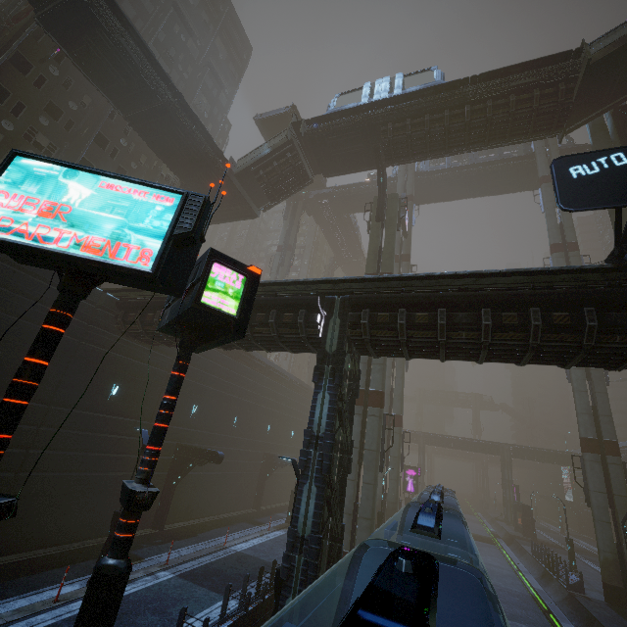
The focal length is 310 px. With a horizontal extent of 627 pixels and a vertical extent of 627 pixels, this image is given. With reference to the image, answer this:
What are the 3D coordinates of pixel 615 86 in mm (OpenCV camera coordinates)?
(20049, -15045, 20797)

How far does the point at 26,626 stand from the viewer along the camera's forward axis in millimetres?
9234

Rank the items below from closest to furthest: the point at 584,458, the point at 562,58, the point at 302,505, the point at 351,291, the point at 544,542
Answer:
the point at 302,505 → the point at 351,291 → the point at 562,58 → the point at 584,458 → the point at 544,542

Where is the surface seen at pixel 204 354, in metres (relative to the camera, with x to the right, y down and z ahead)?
(-8.24, 3.07, 23.66)

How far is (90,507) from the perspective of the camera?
16266 mm

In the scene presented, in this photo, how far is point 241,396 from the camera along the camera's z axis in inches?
1101

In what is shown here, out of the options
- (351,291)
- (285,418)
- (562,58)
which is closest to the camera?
(351,291)

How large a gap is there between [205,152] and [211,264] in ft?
78.4

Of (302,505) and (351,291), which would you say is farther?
(351,291)

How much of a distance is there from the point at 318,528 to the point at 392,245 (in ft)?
66.6

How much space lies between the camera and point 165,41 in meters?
32.4

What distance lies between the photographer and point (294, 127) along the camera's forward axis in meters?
26.2

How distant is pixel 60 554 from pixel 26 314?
1076 cm

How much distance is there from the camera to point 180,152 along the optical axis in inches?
1004

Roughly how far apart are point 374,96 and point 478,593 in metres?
28.4

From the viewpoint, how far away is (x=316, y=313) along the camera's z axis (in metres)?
13.1

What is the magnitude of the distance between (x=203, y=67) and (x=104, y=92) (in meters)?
22.2

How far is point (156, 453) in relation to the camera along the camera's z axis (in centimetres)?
569

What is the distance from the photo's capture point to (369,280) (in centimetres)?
1162

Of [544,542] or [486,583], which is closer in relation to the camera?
[486,583]

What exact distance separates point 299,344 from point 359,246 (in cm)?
4835

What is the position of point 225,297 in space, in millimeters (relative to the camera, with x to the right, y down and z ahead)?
(-1660, -306, 5934)

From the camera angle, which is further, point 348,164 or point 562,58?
point 348,164
